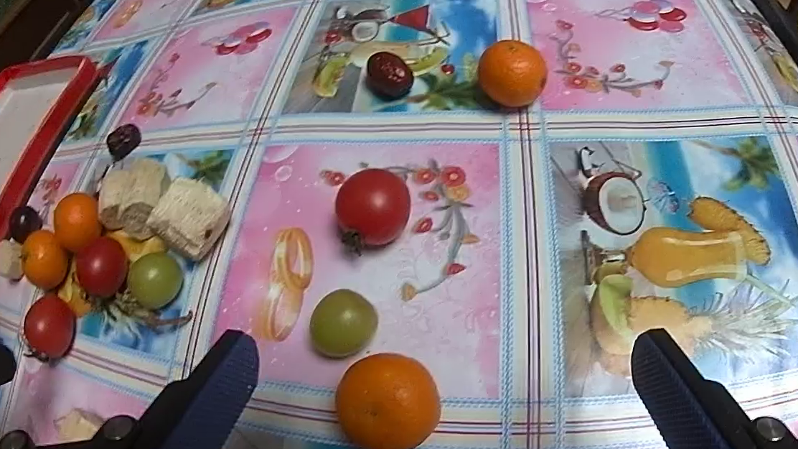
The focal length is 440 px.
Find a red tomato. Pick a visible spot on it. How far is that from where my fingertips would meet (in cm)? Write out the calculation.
Where the fingertips would meet: at (447, 331), depth ≈ 12.9 cm
Red tomato: at (374, 197), depth ≈ 17.2 cm
Forward = object depth - fingertip depth = 17.2 - 12.9 = 4.3 cm
Right of the fingertips ≈ -2.8 cm
Down from the fingertips ≈ -4.1 cm
Distance = sqrt(forward^2 + right^2 + down^2) = sqrt(4.3^2 + (-2.8)^2 + (-4.1)^2) = 6.6 cm
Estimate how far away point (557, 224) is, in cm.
18.6
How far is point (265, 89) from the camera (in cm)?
25.2
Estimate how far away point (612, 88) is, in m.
0.225
